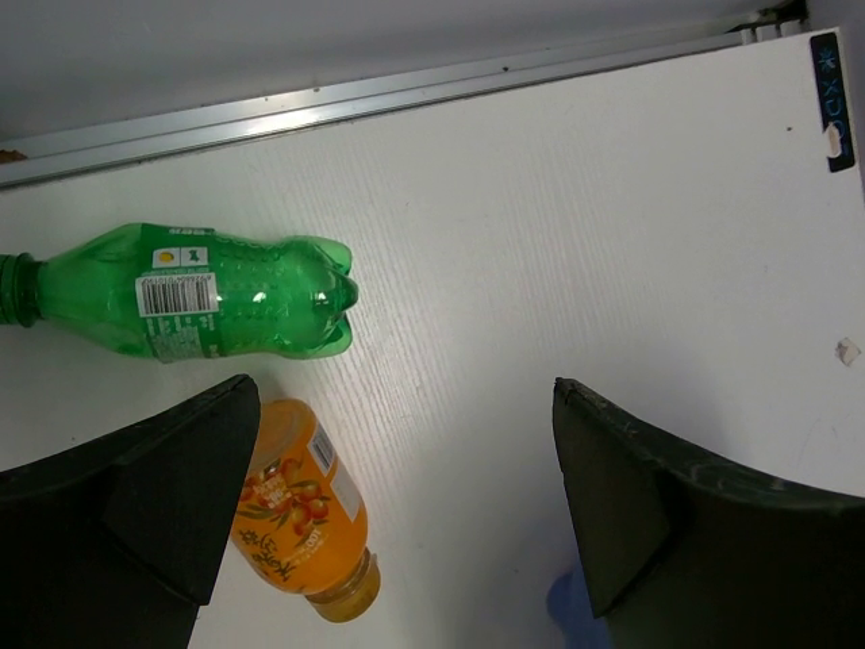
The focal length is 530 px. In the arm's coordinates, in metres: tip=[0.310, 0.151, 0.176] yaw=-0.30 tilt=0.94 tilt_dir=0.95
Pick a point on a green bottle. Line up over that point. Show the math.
Green bottle: at (149, 291)
Where the gripper would land: (317, 361)
Error right in the image ≈ -0.072 m
Error up in the image ≈ 0.031 m
Image right, in the arm's axes = (cos(yaw), sin(yaw)) = (cos(-0.30), sin(-0.30)) = (0.955, -0.296)
Image up, in the arm's axes = (-sin(yaw), cos(yaw)) = (0.296, 0.955)
Move = error right * image right + error up * image up = -0.072 * (0.955, -0.296) + 0.031 * (0.296, 0.955) = (-0.060, 0.051) m
Goal = tip + move = (0.310, 0.151) + (-0.060, 0.051) = (0.250, 0.202) m
Length of the move = sqrt((-0.060)^2 + 0.051^2) = 0.079 m
Already lined up (within 0.02 m)? 0.079 >= 0.02, so no
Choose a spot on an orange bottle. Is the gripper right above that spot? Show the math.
Orange bottle: at (299, 527)
Where the gripper would land: (317, 361)
Error right in the image ≈ -0.013 m
Error up in the image ≈ -0.072 m
Image right, in the arm's axes = (cos(yaw), sin(yaw)) = (cos(-0.30), sin(-0.30)) = (0.955, -0.296)
Image up, in the arm's axes = (-sin(yaw), cos(yaw)) = (0.296, 0.955)
Move = error right * image right + error up * image up = -0.013 * (0.955, -0.296) + (-0.072) * (0.296, 0.955) = (-0.034, -0.065) m
Goal = tip + move = (0.310, 0.151) + (-0.034, -0.065) = (0.276, 0.086) m
Length of the move = sqrt((-0.034)^2 + (-0.065)^2) = 0.073 m
Lined up (within 0.02 m)? 0.073 >= 0.02, so no
